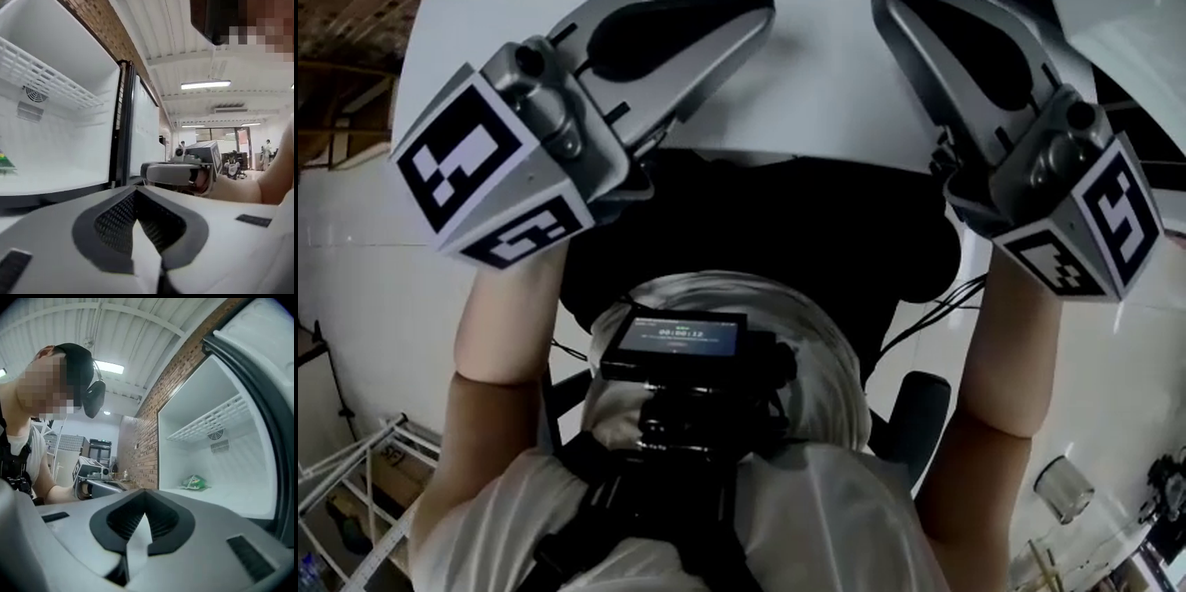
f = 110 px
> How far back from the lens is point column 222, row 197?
approximately 25.5 cm
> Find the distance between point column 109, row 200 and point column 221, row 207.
approximately 7.5 cm
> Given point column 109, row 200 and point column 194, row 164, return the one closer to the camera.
point column 109, row 200
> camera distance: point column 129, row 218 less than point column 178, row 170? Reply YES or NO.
YES
